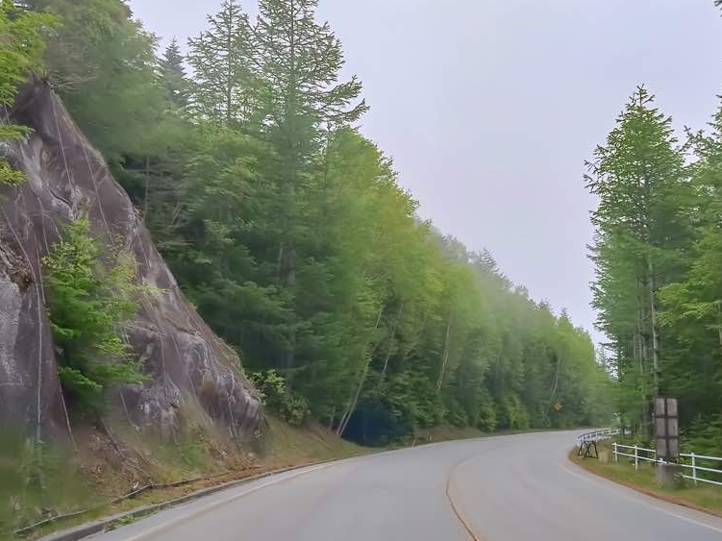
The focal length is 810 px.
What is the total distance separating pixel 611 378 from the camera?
58.6 metres

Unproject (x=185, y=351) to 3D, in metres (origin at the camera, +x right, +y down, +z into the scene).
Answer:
(-5.86, 2.71, 27.57)

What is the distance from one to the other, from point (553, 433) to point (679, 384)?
143ft

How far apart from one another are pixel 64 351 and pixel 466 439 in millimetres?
48005

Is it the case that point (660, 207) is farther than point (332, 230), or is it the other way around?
point (332, 230)

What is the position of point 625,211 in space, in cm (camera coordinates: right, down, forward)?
(1061, -236, 3167)

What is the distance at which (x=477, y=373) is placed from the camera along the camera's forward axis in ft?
227

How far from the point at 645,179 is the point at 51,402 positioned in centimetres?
2360

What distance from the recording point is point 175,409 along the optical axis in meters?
24.8

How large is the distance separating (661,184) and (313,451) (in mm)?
19829

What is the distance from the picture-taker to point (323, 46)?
38.9 meters

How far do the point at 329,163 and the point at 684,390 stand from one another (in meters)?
19.4

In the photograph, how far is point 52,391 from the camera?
53.0ft

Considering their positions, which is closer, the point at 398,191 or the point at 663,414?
the point at 663,414

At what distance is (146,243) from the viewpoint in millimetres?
28574

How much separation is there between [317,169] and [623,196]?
573 inches

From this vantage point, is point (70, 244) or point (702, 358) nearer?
point (70, 244)

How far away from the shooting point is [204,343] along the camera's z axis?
29289mm

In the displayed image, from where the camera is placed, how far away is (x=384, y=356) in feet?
173

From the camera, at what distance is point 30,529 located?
11.7m

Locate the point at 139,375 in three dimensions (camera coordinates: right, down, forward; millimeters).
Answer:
(-4912, 2345, 18453)

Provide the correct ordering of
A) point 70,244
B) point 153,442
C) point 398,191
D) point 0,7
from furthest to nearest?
point 398,191 → point 153,442 → point 70,244 → point 0,7

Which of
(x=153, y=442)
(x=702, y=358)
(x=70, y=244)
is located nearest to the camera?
(x=70, y=244)
